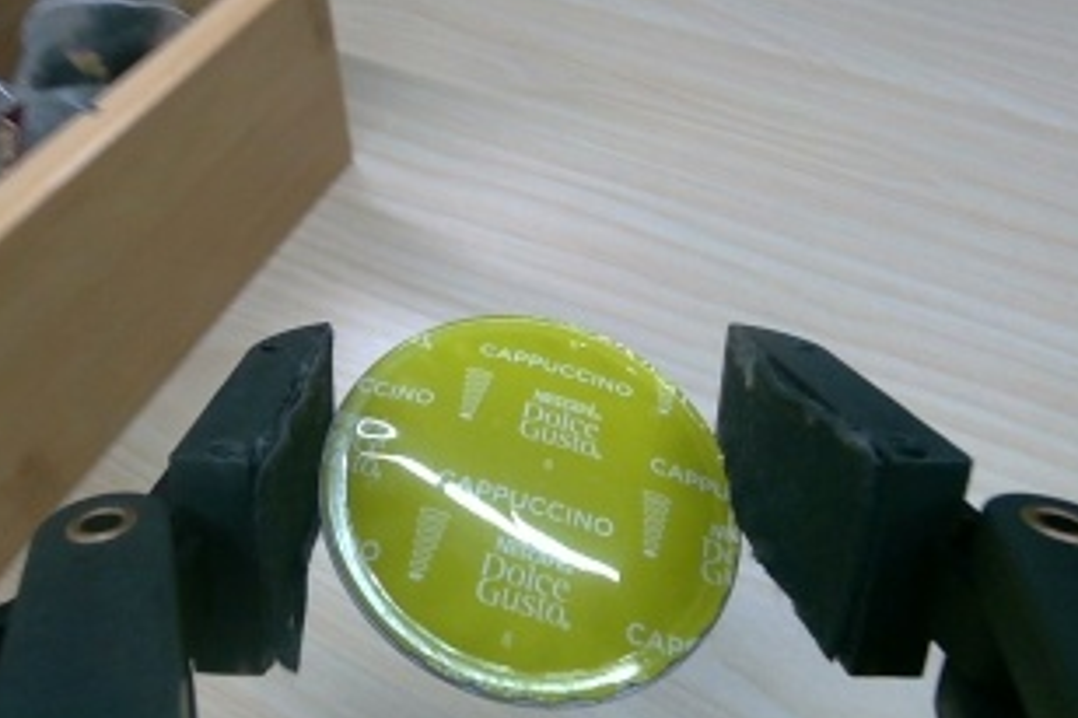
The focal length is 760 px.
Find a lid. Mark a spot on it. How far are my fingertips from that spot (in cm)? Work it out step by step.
Where the fingertips would meet: pixel (520, 373), depth: about 11.2 cm
Lid: pixel (530, 523), depth: about 9.2 cm
Forward = object depth - fingertip depth = 9.2 - 11.2 = -2.0 cm
Right of the fingertips: about 0.0 cm
Down from the fingertips: about 1.7 cm
Total distance = sqrt(forward^2 + right^2 + down^2) = sqrt((-2.0)^2 + 0.0^2 + 1.7^2) = 2.6 cm
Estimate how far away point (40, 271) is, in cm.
16.2
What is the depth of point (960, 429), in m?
0.20
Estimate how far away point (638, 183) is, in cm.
26.2
